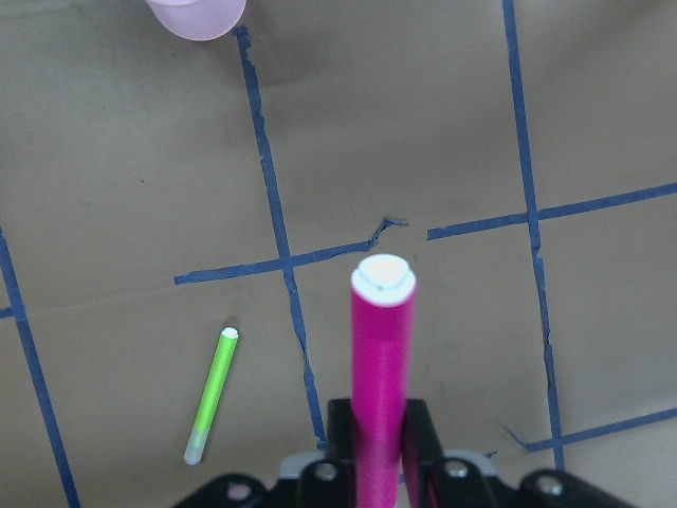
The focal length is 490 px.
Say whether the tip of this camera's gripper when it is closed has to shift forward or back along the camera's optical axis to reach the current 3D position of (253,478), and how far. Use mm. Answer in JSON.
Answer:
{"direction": "back", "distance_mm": 49}

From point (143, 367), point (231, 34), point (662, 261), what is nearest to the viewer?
point (231, 34)

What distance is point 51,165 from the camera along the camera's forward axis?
16.44 inches

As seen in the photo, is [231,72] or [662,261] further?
[662,261]

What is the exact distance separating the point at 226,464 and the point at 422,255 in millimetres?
274

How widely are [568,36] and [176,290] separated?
42.8 centimetres

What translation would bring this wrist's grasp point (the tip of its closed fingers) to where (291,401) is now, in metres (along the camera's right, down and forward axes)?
(-0.061, 0.084, 0.308)

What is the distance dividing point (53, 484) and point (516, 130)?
545 millimetres

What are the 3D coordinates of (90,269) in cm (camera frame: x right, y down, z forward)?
(-22.5, 1.6, 43.2)

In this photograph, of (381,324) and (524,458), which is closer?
(381,324)

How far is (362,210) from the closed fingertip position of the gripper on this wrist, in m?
0.307

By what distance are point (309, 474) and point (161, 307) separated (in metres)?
0.367

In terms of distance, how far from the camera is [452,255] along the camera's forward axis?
46.5 centimetres

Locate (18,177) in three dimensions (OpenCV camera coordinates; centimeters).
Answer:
(-27.8, -6.3, 41.6)

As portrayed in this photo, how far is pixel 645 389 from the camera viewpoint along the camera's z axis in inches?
19.93

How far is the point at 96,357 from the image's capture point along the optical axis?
0.443 metres

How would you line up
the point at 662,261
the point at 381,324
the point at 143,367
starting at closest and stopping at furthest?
the point at 381,324 → the point at 143,367 → the point at 662,261

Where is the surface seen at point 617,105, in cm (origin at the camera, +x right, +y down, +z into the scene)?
(25.9, -13.8, 46.2)

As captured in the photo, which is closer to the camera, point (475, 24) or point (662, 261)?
point (475, 24)

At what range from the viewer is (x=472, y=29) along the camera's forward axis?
439 millimetres

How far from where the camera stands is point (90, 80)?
412 millimetres

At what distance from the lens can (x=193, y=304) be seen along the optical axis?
0.446 meters

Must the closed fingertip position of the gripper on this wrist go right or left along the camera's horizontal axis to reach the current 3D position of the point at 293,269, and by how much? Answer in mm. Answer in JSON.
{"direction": "left", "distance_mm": 58}

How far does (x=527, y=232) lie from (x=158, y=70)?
1.198 ft

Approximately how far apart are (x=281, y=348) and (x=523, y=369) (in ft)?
0.790

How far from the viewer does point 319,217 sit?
44.8cm

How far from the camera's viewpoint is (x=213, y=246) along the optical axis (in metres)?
0.441
